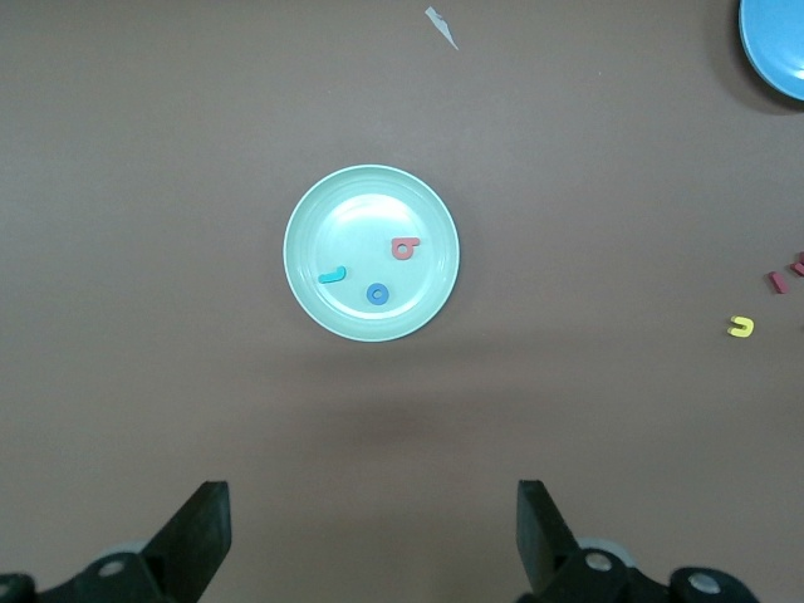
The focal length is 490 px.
Side to side, the width of the plate located at (372, 251) is about 19.6 cm.
From where the picture was taken, the plate located at (372, 251) is about 56.6 cm away.
